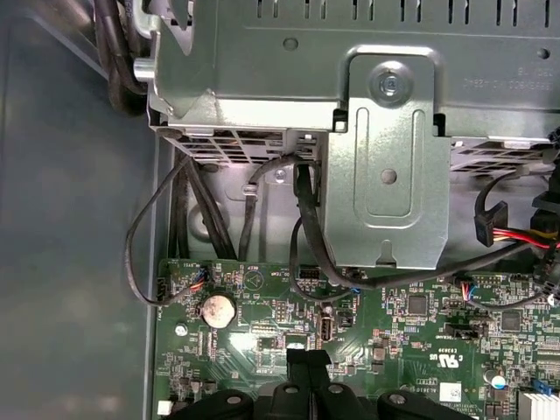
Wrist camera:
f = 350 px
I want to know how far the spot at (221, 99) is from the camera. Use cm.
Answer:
Approximately 13.8 centimeters
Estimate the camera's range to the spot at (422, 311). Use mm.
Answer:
Approximately 213 millimeters
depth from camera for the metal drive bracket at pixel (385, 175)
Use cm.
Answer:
Approximately 13.6 centimeters
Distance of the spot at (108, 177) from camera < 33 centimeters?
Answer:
Yes
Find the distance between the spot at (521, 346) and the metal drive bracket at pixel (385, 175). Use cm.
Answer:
Approximately 16.3 centimeters
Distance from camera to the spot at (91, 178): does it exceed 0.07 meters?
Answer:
Yes
